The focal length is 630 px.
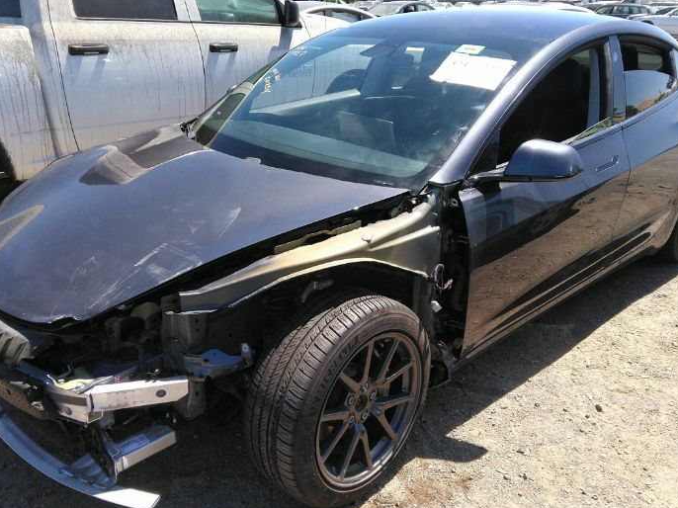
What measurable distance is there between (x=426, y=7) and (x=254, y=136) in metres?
18.2

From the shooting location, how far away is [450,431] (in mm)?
2778

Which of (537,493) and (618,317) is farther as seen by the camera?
(618,317)

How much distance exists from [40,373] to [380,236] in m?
1.19

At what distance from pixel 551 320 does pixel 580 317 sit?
0.62ft

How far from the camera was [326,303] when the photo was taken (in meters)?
2.19

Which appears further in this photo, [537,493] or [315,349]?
[537,493]

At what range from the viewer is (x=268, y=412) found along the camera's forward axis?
2.01 meters

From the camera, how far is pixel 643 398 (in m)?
3.06

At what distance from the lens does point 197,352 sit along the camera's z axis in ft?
6.59

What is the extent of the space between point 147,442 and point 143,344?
312 millimetres

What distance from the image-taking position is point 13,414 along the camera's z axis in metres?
2.19

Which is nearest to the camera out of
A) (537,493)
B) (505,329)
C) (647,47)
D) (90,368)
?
(90,368)

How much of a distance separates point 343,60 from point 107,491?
2438 millimetres

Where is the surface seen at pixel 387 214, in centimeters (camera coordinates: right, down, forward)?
(19, -15, 239)

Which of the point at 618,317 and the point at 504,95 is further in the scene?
the point at 618,317

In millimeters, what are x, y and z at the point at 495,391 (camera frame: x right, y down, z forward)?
(764, 673, 3071)

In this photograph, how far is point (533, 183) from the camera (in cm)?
275

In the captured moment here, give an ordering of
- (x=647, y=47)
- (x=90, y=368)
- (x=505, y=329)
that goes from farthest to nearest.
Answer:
(x=647, y=47), (x=505, y=329), (x=90, y=368)

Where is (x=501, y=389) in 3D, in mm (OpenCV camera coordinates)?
(797, 666, 3087)

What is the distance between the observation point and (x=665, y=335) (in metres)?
3.64

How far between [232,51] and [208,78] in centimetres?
34

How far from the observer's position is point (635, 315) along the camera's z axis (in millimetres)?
3844
